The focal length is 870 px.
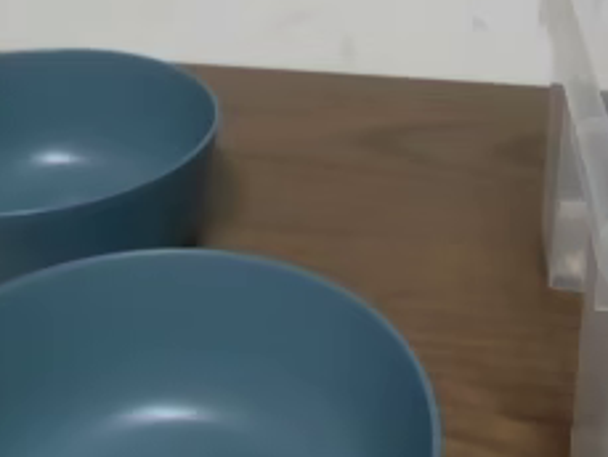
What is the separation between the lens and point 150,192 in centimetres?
37.0

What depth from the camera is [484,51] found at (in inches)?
23.23

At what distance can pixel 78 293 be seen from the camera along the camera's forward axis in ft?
1.034

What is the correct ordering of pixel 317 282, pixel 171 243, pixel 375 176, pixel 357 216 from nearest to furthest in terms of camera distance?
pixel 317 282 < pixel 171 243 < pixel 357 216 < pixel 375 176

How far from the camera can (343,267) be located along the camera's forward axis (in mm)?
423

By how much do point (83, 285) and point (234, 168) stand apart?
0.200 metres

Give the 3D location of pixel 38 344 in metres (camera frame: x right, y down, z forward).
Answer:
(-0.090, 0.040, 0.312)

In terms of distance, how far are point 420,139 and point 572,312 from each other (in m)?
0.180

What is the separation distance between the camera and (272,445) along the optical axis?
0.317 metres

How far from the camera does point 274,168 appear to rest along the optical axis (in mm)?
503

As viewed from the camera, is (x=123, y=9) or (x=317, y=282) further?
(x=123, y=9)

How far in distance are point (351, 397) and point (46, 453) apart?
10.9 centimetres

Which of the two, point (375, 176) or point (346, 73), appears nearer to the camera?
point (375, 176)

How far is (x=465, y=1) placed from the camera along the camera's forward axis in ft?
1.875

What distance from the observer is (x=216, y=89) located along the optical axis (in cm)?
59.4

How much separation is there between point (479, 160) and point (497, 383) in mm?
192

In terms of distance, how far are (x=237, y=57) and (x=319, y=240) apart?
227mm

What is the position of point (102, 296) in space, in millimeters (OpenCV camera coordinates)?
(-70, 24, 318)

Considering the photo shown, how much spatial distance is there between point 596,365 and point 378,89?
38.0 centimetres

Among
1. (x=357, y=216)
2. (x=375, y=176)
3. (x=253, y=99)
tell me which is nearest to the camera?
(x=357, y=216)

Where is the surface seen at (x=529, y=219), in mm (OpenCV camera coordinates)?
(123, -5, 455)

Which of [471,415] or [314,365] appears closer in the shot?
[314,365]

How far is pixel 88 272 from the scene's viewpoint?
31.4 centimetres
